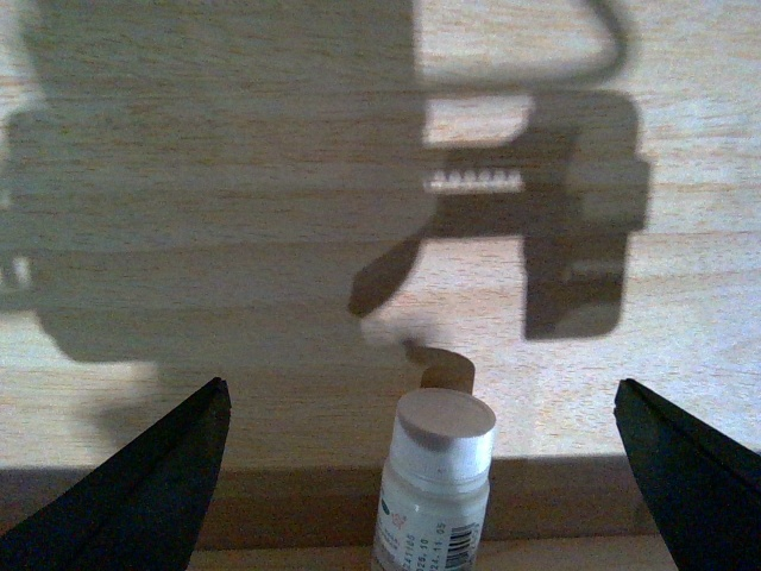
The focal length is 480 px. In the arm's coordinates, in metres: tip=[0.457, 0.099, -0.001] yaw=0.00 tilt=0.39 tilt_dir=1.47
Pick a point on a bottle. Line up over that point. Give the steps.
Bottle: at (438, 477)
Where the gripper would land: (403, 354)
Error right in the image ≈ 0.007 m
Error up in the image ≈ -0.025 m
Image right, in the arm's axes = (cos(yaw), sin(yaw)) = (cos(0.00), sin(0.00)) = (1.000, 0.000)
Image up, in the arm's axes = (-sin(yaw), cos(yaw)) = (0.000, 1.000)
Move = error right × image right + error up × image up = 0.007 × (1.000, 0.000) + (-0.025) × (0.000, 1.000) = (0.007, -0.025) m
New position = tip + move = (0.457, 0.099) + (0.007, -0.025) = (0.464, 0.074) m
Length of the move = √(0.007² + (-0.025)²) = 0.026 m
Already lined up (within 0.02 m)? 0.026 ≥ 0.02, so no
